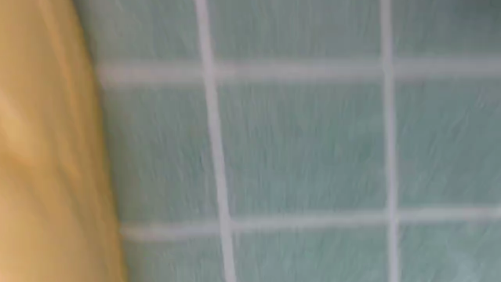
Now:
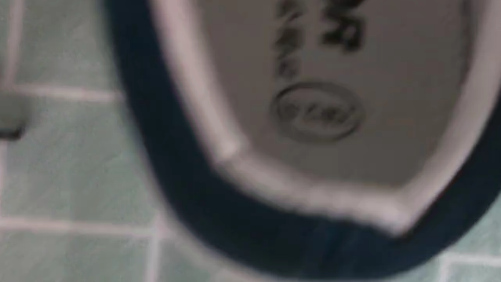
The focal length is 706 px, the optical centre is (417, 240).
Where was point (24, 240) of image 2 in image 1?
out of view
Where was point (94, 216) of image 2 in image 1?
out of view
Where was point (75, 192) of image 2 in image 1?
out of view
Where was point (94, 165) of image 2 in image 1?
out of view
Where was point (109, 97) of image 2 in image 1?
out of view
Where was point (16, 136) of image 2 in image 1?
out of view
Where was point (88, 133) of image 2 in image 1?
out of view
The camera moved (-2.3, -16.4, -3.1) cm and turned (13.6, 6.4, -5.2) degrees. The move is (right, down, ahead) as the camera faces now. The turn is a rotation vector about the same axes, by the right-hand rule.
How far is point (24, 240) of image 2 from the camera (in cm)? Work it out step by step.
Same point in image 1: out of view, so can't triangulate
Depth by eye ≈ 21.6 cm
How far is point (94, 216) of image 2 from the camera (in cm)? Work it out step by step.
Same point in image 1: out of view, so can't triangulate
Depth by eye ≈ 22.0 cm
